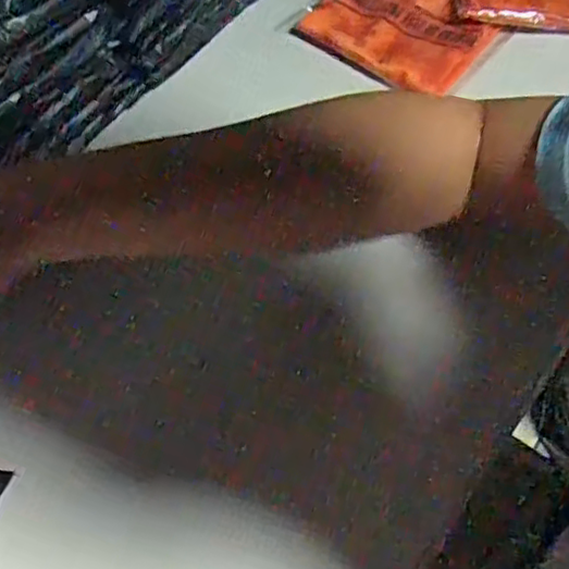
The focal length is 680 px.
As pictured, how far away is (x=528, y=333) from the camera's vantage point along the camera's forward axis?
36.6 cm

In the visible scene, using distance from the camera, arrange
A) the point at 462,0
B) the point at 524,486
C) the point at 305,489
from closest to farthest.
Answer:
1. the point at 524,486
2. the point at 305,489
3. the point at 462,0

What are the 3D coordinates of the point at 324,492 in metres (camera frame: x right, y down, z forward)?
(0.025, 0.126, 0.423)

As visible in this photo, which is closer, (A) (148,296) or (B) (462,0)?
(A) (148,296)

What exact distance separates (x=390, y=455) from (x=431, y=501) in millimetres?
35

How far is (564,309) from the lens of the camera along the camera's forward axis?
0.35 metres

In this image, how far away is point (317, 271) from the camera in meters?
0.40

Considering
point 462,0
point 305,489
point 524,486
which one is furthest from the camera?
point 462,0

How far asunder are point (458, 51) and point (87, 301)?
30.5 cm

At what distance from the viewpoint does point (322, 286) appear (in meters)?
0.40

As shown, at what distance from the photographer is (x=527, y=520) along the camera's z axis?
15.21 inches

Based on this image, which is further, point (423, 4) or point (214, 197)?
point (423, 4)

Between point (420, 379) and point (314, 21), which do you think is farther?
point (314, 21)

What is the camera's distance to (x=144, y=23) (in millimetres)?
438

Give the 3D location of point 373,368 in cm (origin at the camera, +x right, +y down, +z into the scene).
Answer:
(5.4, 5.0, 41.1)

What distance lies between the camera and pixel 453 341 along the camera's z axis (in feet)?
1.28

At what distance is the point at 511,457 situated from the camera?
0.38m

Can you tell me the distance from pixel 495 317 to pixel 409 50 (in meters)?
0.21

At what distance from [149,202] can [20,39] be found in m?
0.12

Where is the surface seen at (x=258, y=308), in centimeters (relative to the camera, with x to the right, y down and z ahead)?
(-1.5, 1.4, 41.4)

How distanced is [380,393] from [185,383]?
0.12 m

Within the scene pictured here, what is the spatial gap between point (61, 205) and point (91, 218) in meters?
0.02

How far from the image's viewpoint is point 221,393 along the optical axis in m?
0.42
